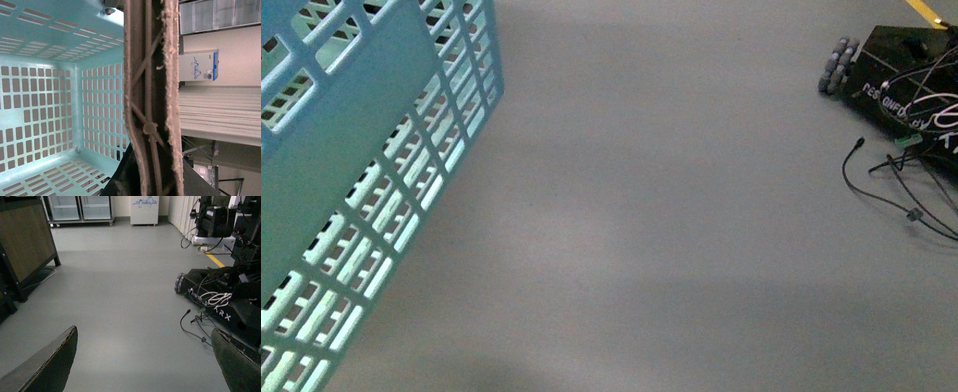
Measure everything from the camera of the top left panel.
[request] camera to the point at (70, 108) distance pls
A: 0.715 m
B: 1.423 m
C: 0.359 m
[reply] C
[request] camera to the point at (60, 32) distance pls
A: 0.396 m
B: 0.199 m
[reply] B
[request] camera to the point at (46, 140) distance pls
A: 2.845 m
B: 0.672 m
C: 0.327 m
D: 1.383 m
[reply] C
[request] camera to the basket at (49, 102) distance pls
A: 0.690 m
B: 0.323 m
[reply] B
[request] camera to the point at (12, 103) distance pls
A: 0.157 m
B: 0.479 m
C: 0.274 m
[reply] C
